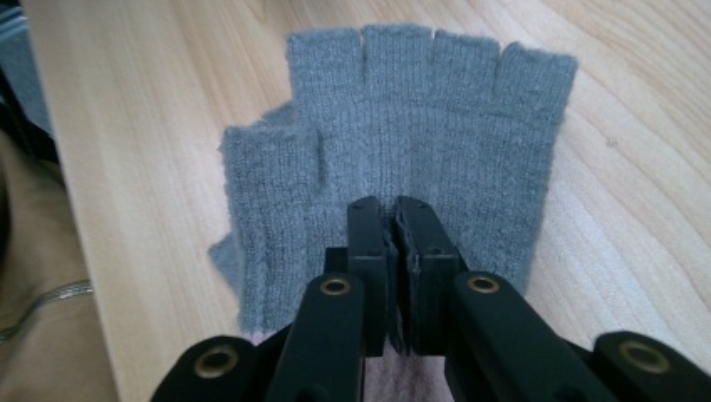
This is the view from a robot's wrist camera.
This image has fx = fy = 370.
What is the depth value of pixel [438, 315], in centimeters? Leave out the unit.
7.3
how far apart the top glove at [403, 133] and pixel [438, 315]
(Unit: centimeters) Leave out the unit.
5.0
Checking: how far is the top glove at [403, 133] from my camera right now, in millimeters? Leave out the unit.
101
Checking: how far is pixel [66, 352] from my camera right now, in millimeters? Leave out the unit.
167
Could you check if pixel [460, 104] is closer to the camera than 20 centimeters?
yes
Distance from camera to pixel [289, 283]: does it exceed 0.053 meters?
yes
